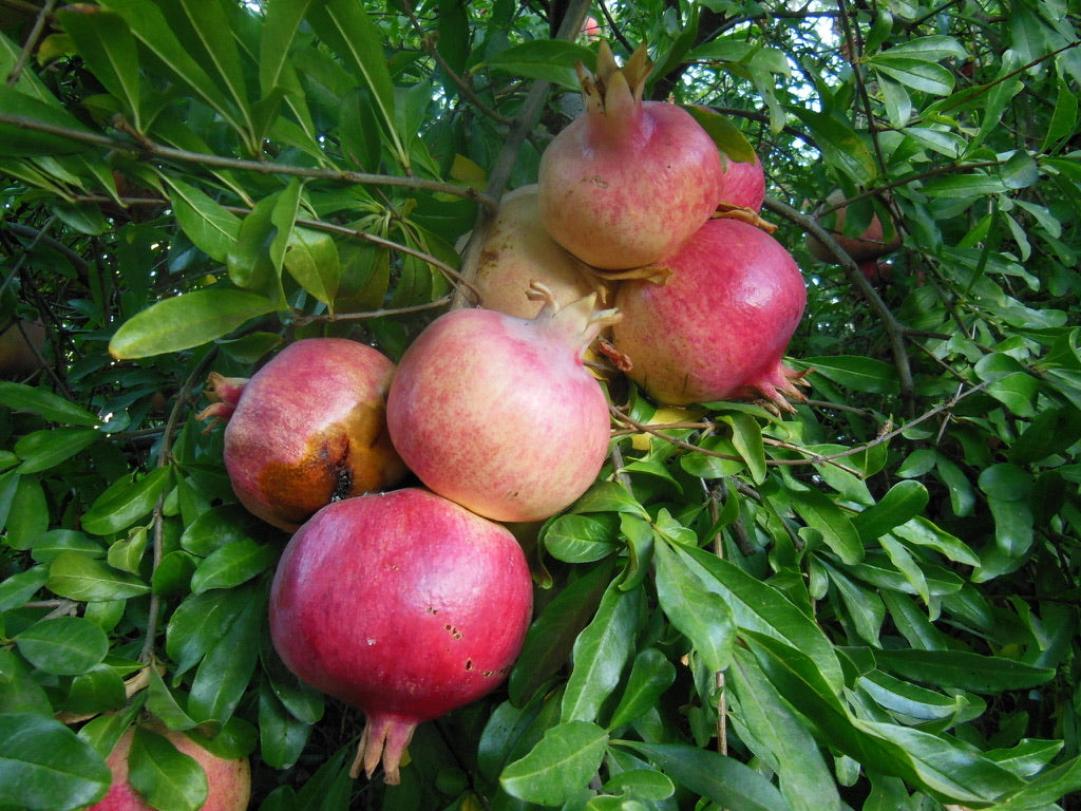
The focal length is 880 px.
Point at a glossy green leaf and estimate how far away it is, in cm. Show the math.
Position in the image: (187, 321)
Endpoints: (109, 345), (269, 300)
Span in pixels = √((269 − 109)² + (345 − 300)²) = 166 px
Physical span ≈ 5.2 cm
Depth = focal length × physical span ÷ span in pixels = 880 × 5.2 ÷ 166 = 27.6 cm
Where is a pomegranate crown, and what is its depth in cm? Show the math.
Position in the image: (614, 81)
Endpoints: (586, 102), (647, 56)
Span in pixels = √((647 − 586)² + (102 − 56)²) = 76 px
Physical span ≈ 2.6 cm
Depth = focal length × physical span ÷ span in pixels = 880 × 2.6 ÷ 76 = 30.1 cm
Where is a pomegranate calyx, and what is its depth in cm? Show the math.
Position in the image: (572, 317)
Endpoints: (527, 295), (603, 328)
Span in pixels = √((603 − 527)² + (328 − 295)²) = 83 px
Physical span ≈ 2.9 cm
Depth = focal length × physical span ÷ span in pixels = 880 × 2.9 ÷ 83 = 30.7 cm
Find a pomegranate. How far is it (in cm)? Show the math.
Position in the image: (399, 611)
Endpoints: (308, 682), (505, 529)
Span in pixels = √((505 − 308)² + (682 − 529)²) = 249 px
Physical span ≈ 7.8 cm
Depth = focal length × physical span ÷ span in pixels = 880 × 7.8 ÷ 249 = 27.6 cm
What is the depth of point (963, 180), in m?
0.40
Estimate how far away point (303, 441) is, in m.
0.30
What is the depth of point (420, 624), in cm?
26.8
